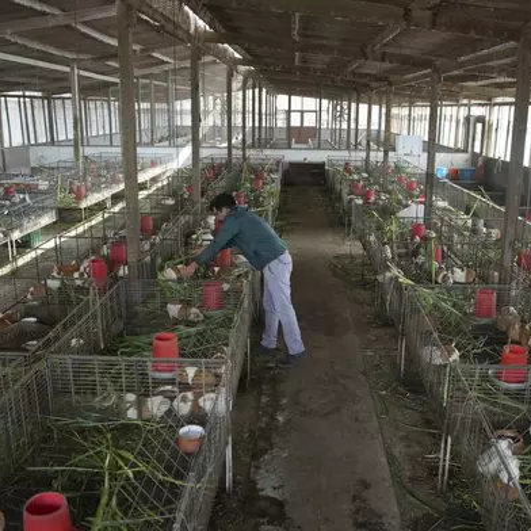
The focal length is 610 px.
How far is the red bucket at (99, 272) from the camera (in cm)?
730.9
